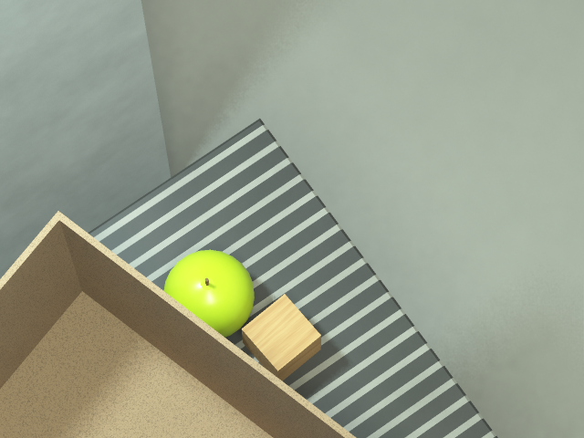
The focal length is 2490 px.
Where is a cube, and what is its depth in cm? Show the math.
Location: (281, 338)
Opposite edges: (261, 314), (302, 364)
Size in the image = √((302 - 261)² + (364 - 314)²) = 65 px
Real size ≈ 4.6 cm
Depth = focal length × real size / size in the image = 2490 × 4.6 / 65 = 176.2 cm
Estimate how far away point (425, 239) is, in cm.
241.3
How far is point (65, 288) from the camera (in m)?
1.688
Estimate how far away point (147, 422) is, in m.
1.702
